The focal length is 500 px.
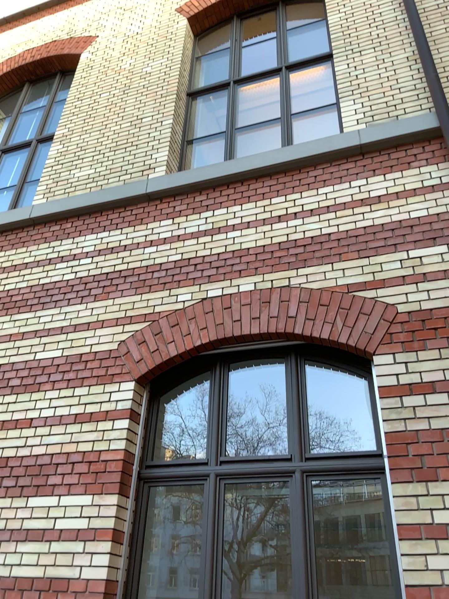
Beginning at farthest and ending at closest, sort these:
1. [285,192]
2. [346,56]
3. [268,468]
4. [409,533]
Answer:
[346,56], [285,192], [268,468], [409,533]

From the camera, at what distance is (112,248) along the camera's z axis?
4508 millimetres

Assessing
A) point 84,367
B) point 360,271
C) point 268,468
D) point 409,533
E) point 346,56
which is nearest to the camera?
point 409,533

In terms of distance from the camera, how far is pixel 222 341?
3602mm

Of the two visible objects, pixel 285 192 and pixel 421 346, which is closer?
pixel 421 346

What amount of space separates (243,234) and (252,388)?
4.92 ft

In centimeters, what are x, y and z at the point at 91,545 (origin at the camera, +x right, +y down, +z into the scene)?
(-83, 157, 311)

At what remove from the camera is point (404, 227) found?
359 cm

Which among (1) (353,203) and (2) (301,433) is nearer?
(2) (301,433)

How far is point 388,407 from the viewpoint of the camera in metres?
3.04

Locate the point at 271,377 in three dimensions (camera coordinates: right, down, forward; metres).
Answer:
(0.45, 0.78, 4.66)

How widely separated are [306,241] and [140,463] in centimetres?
204

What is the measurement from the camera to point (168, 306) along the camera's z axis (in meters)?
3.92

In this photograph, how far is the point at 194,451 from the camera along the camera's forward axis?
4117 millimetres

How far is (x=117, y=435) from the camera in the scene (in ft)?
11.3

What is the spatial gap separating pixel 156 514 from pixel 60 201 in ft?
10.1

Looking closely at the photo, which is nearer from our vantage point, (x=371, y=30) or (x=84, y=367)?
(x=84, y=367)

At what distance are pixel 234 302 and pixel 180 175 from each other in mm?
1536

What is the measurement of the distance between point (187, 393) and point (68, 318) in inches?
46.7

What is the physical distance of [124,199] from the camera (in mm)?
4754

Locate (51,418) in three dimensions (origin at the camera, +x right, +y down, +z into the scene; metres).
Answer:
(-1.29, 0.94, 3.71)

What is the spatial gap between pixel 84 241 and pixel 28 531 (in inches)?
97.9

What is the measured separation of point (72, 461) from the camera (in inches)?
136
